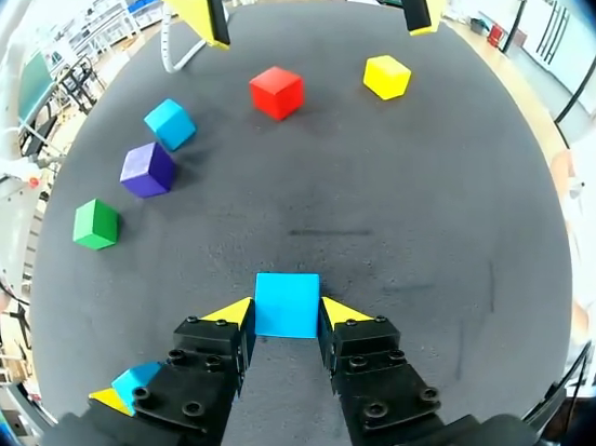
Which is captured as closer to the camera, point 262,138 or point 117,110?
point 262,138

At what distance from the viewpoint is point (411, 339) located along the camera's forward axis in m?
0.11

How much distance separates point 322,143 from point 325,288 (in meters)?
0.10

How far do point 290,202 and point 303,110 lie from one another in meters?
0.09

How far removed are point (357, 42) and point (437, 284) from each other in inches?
11.36

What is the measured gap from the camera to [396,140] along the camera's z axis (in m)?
0.16

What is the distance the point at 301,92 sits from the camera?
6.52 inches

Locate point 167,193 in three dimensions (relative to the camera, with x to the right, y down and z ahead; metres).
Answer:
(-0.101, -0.022, 0.156)

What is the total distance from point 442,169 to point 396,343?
0.477ft

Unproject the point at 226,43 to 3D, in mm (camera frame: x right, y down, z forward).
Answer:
(-30, -76, 71)

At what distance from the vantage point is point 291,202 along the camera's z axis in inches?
5.83

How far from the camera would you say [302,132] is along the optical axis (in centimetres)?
16.7

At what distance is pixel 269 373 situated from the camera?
0.370ft

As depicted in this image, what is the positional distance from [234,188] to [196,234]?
41 millimetres

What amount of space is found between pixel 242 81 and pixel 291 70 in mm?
52

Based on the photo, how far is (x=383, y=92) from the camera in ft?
0.57

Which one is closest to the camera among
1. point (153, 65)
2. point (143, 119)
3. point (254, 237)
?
point (254, 237)

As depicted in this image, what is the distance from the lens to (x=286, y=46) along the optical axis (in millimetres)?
218

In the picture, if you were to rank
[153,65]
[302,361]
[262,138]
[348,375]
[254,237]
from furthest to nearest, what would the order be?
1. [153,65]
2. [262,138]
3. [254,237]
4. [302,361]
5. [348,375]

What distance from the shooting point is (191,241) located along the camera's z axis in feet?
0.47

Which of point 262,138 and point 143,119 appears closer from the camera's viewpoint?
point 262,138

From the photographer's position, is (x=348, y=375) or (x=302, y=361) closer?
(x=348, y=375)

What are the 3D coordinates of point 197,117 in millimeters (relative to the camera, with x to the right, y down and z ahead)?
(-93, -98, 182)
